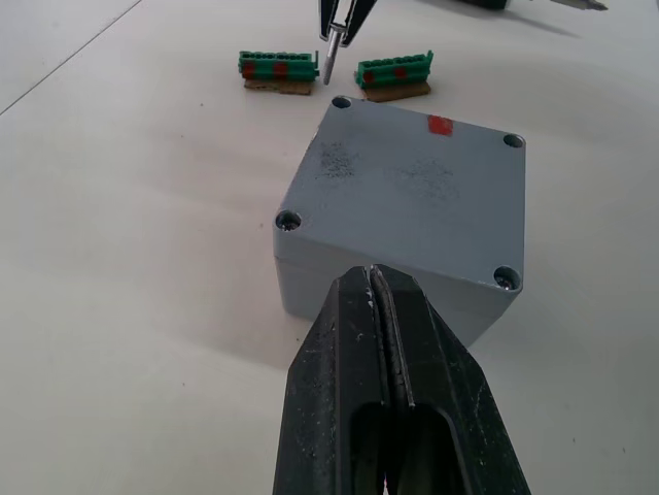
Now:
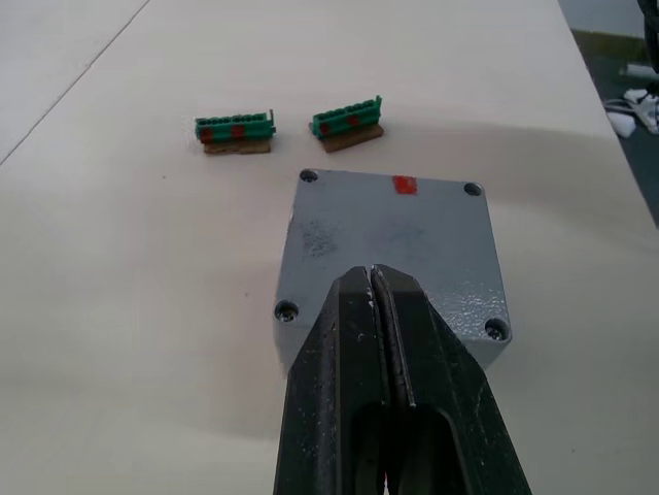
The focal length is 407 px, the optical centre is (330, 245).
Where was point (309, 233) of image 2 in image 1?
[328, 154]
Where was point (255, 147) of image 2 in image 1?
[296, 89]
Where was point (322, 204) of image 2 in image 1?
[348, 130]
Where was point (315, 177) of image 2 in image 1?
[348, 105]
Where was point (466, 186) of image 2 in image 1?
[506, 137]
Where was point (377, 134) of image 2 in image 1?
[423, 91]
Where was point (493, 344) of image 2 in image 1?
[502, 294]
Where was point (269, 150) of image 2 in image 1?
[309, 92]
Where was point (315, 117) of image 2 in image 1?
[361, 64]
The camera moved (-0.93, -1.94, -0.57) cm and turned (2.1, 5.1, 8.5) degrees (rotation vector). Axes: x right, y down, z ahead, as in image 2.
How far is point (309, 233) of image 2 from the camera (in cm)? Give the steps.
In image 1: (328, 154)
Lens distortion: small
Without the rotation = (328, 154) rotated by (-2.1, -5.1, -8.5) degrees = (280, 173)
Disparity in y = 173 − 233 = -60 px
Pixels from centre = 173 − 245 = -72 px
Depth = (focal length × move down − pixels from centre × move ahead) / disparity = (407 × (-1.94) − (-72) × (-0.57)) / (-60) = (-789.58 − 41.04) / (-60) = -830.62 / (-60) = 13.8 cm
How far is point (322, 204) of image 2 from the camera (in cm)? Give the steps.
In image 1: (348, 130)
Lens distortion: small
Without the rotation = (348, 130) rotated by (-2.1, -5.1, -8.5) degrees = (296, 147)
Disparity in y = 147 − 204 = -57 px
Pixels from centre = 147 − 245 = -98 px
Depth = (focal length × move down − pixels from centre × move ahead) / disparity = (407 × (-1.94) − (-98) × (-0.57)) / (-57) = (-789.58 − 55.86) / (-57) = -845.44 / (-57) = 14.8 cm
